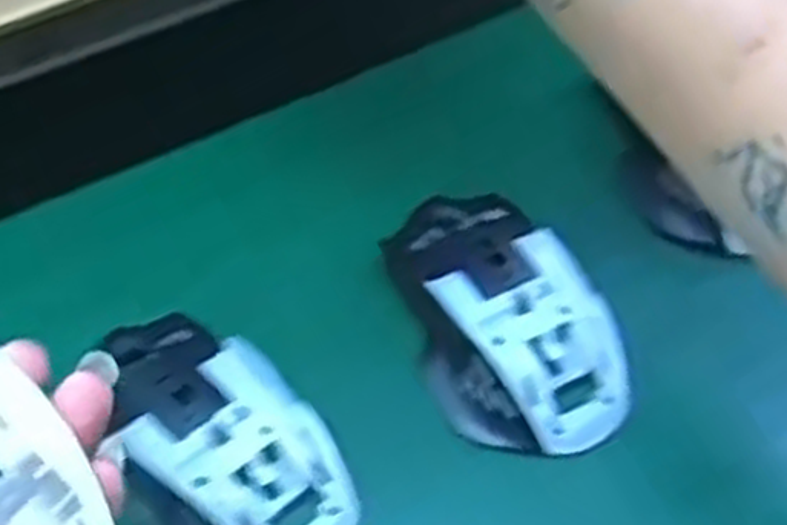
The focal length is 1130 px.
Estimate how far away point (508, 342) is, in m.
0.41
